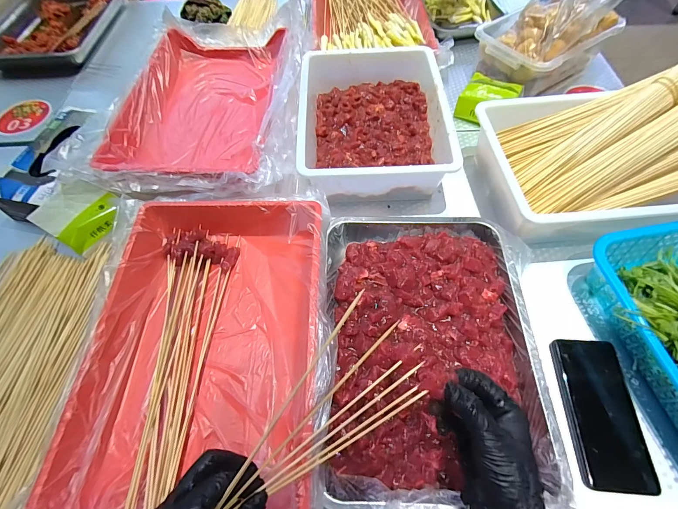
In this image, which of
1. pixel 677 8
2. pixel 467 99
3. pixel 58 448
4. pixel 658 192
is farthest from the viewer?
pixel 677 8

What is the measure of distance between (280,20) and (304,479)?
77.1 cm

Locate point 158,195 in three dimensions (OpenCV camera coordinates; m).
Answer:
(-0.267, -0.088, 0.490)

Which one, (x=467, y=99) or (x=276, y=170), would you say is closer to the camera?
(x=276, y=170)

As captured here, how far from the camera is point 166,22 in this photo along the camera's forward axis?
0.66 meters

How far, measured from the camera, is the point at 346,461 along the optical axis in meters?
0.36

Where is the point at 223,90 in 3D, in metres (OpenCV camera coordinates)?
(-0.229, -0.324, 0.653)

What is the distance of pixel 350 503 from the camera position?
0.32 metres

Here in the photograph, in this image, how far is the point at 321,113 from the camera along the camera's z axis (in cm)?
63.5

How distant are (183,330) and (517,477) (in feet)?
1.24

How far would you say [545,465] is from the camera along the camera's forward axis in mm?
334

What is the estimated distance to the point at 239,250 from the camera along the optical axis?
0.49 metres

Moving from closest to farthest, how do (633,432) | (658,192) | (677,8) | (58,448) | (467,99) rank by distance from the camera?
(58,448), (633,432), (658,192), (467,99), (677,8)

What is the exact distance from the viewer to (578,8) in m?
0.56

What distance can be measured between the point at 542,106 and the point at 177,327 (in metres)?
0.64

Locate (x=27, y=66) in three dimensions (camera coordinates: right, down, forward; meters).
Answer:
(-0.771, -0.464, 0.817)

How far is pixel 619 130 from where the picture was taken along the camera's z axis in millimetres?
443

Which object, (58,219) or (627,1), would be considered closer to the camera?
(58,219)

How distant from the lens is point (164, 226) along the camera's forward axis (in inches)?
19.12

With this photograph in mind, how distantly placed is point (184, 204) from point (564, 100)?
602 millimetres

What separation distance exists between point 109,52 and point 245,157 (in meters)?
0.62

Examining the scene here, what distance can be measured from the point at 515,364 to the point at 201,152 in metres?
0.57

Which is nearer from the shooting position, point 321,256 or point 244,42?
point 321,256
